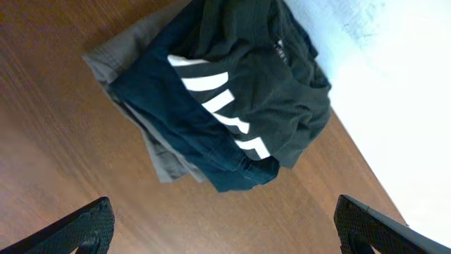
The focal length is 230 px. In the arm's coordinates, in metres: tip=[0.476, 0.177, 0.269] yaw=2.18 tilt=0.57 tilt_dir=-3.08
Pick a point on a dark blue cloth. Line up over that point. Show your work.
Dark blue cloth: at (169, 120)
Where the gripper would land: (170, 154)
Offset right in the picture ≈ -0.006 m
Offset up in the picture ≈ 0.048 m
Picture right, in the arm's axes = (cos(yaw), sin(yaw)) = (cos(2.18), sin(2.18)) = (-0.572, 0.820)
Picture up, in the arm's axes = (-sin(yaw), cos(yaw)) = (-0.820, -0.572)
Move = offset right × picture right + offset up × picture up = -0.006 × (-0.572, 0.820) + 0.048 × (-0.820, -0.572) = (-0.036, -0.032) m
New position = tip + move = (0.476, 0.177) + (-0.036, -0.032) = (0.440, 0.145) m
Distance to move = √((-0.036)² + (-0.032)²) = 0.048 m
Lined up to begin with (within 0.02 m)? 0.048 ≥ 0.02, so no
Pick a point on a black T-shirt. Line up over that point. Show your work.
Black T-shirt: at (282, 85)
Where the gripper would land: (170, 154)
Offset right in the picture ≈ 0.121 m
Offset up in the picture ≈ 0.091 m
Picture right, in the arm's axes = (cos(yaw), sin(yaw)) = (cos(2.18), sin(2.18)) = (-0.572, 0.820)
Picture up, in the arm's axes = (-sin(yaw), cos(yaw)) = (-0.820, -0.572)
Move = offset right × picture right + offset up × picture up = 0.121 × (-0.572, 0.820) + 0.091 × (-0.820, -0.572) = (-0.144, 0.047) m
New position = tip + move = (0.476, 0.177) + (-0.144, 0.047) = (0.332, 0.224) m
Distance to move = √((-0.144)² + 0.047²) = 0.151 m
Lined up to begin with (within 0.02 m)? 0.151 ≥ 0.02, so no
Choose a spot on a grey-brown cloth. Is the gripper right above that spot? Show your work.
Grey-brown cloth: at (134, 42)
Where the gripper would land: (170, 154)
Offset right in the picture ≈ -0.052 m
Offset up in the picture ≈ 0.153 m
Picture right, in the arm's axes = (cos(yaw), sin(yaw)) = (cos(2.18), sin(2.18)) = (-0.572, 0.820)
Picture up, in the arm's axes = (-sin(yaw), cos(yaw)) = (-0.820, -0.572)
Move = offset right × picture right + offset up × picture up = -0.052 × (-0.572, 0.820) + 0.153 × (-0.820, -0.572) = (-0.096, -0.130) m
New position = tip + move = (0.476, 0.177) + (-0.096, -0.130) = (0.380, 0.047) m
Distance to move = √((-0.096)² + (-0.130)²) = 0.162 m
Lined up (within 0.02 m)? 0.162 ≥ 0.02, so no
